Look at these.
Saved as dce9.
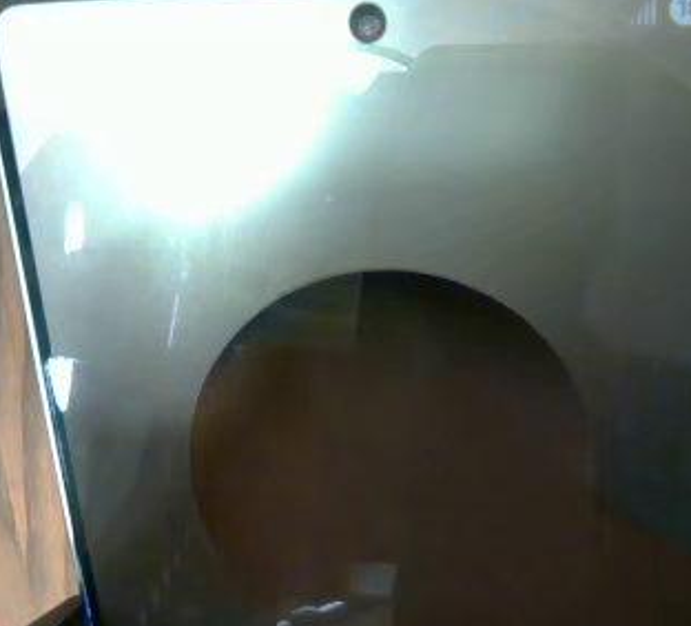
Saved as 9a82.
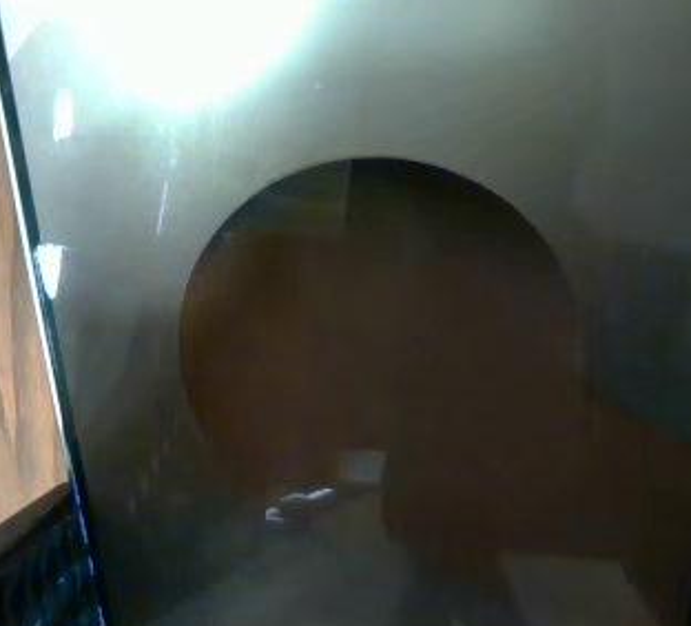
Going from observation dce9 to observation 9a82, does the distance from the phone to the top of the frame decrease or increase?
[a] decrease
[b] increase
[a] decrease
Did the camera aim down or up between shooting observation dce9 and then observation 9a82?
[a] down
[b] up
[a] down
